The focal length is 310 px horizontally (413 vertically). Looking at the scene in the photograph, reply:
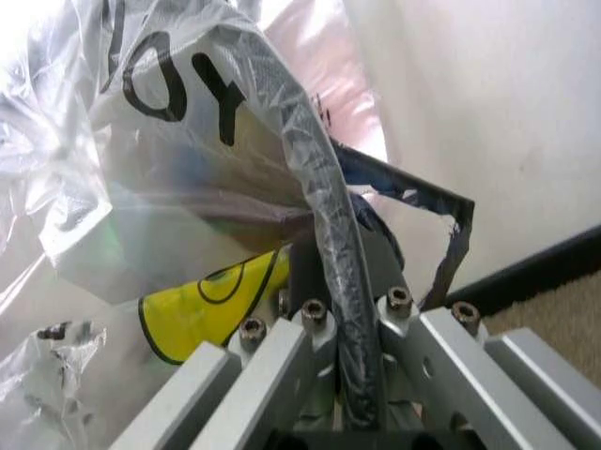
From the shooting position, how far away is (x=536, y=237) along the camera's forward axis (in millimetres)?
407

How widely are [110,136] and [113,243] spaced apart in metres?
0.03

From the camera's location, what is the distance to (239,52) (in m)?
0.10

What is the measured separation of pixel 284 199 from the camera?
0.13m

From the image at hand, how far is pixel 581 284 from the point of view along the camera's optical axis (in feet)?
1.33

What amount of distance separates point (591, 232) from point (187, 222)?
0.51 metres

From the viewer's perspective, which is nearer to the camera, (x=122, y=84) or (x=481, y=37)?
(x=122, y=84)

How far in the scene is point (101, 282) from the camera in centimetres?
13.1

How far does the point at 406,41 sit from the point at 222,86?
12.53 inches

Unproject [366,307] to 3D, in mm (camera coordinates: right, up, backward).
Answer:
(20, -18, -89)

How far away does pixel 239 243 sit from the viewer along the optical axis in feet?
0.43

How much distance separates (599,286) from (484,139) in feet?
0.70

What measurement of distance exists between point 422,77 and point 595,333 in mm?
308

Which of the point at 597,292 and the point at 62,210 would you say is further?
the point at 597,292

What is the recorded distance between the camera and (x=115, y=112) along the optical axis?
116mm

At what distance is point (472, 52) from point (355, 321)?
36.6 centimetres

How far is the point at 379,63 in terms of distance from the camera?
14.34 inches

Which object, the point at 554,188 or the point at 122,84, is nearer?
the point at 122,84

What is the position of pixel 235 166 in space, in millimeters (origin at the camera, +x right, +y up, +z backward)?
(-25, 18, -122)

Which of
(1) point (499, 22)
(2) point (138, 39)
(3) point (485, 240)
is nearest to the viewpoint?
(2) point (138, 39)

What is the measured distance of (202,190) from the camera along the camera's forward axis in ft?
0.42

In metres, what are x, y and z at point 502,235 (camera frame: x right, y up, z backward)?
(0.280, -0.010, -0.411)

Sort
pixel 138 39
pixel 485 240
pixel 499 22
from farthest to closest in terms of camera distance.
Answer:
pixel 485 240 → pixel 499 22 → pixel 138 39
